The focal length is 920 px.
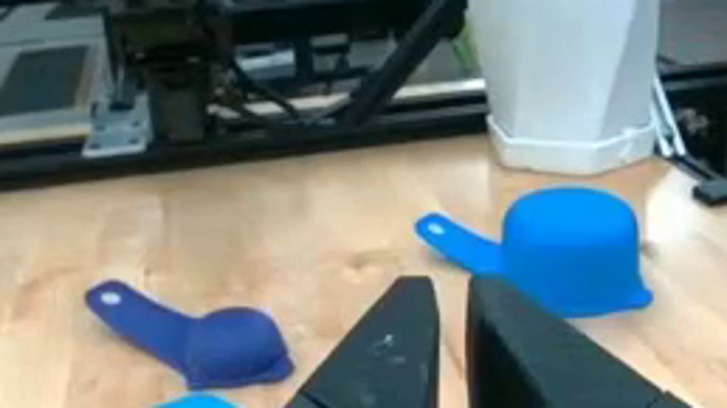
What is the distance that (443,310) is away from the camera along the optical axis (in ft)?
1.62

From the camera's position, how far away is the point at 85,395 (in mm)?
441

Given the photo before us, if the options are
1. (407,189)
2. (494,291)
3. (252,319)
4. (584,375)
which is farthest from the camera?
(407,189)

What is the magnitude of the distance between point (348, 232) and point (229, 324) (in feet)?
0.53

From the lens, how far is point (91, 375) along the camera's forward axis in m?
0.46

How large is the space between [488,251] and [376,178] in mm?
173

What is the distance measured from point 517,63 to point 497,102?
4.3 centimetres

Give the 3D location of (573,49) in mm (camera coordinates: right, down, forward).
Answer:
(147, -109, 638)

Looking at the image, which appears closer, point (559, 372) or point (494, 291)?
point (559, 372)

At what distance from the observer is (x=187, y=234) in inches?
24.22

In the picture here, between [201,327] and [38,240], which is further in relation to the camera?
[38,240]

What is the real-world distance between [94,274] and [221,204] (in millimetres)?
125

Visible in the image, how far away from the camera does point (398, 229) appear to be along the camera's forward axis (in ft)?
1.97

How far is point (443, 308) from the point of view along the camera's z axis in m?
0.50

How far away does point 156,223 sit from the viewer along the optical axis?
640mm

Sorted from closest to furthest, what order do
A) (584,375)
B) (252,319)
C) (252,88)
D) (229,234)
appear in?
(584,375) < (252,319) < (229,234) < (252,88)

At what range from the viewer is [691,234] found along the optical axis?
561 mm

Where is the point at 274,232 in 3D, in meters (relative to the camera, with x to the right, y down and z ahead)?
(-0.059, 0.018, 0.610)

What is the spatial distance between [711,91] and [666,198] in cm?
23.6

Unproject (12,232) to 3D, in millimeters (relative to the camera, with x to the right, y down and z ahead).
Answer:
(-245, 19, 640)

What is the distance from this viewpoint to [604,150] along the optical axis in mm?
666

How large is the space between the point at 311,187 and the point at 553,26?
0.691ft

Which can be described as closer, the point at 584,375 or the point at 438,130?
the point at 584,375
